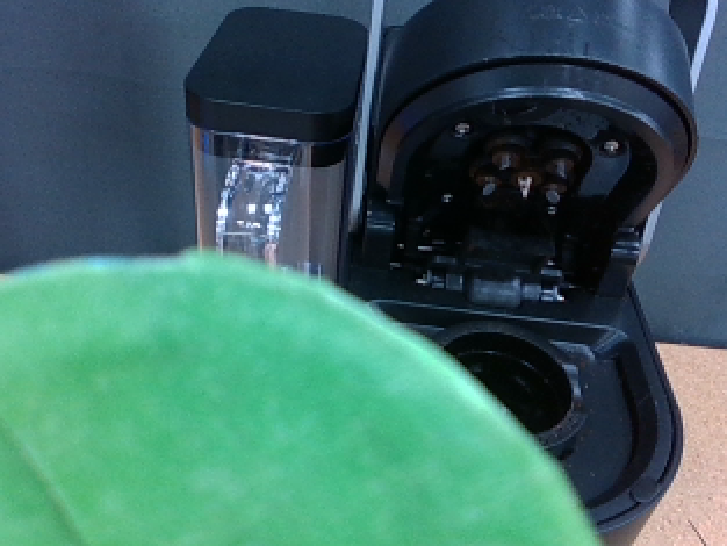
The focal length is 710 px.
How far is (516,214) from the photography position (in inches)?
10.55

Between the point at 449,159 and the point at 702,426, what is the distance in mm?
465

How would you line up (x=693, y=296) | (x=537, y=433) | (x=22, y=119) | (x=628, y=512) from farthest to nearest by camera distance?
(x=693, y=296), (x=22, y=119), (x=537, y=433), (x=628, y=512)

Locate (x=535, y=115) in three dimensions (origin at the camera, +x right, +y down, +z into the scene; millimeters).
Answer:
(52, -48, 217)

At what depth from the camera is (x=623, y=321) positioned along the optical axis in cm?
27.6

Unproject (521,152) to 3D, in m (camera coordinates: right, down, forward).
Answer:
(0.052, -0.040, 0.235)

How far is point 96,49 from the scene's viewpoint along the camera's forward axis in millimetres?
552

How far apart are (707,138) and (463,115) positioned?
0.46m

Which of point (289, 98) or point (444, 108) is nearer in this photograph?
point (444, 108)

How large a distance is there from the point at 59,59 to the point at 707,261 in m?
0.58

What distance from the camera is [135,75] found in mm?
562

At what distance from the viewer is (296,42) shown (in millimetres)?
377

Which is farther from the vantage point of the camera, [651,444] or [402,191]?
[402,191]

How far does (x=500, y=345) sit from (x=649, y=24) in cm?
12.0

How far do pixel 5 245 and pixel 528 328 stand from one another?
1.790 ft

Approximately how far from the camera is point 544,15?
0.21m

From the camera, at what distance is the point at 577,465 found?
230 mm

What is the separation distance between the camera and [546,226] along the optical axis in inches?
10.61

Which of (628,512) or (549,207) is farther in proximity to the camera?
(549,207)

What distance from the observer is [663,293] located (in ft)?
2.20

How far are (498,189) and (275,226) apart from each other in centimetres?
10.7

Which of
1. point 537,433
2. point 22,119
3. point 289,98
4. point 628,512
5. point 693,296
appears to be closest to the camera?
point 628,512

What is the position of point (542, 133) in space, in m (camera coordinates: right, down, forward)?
(0.059, -0.046, 0.233)
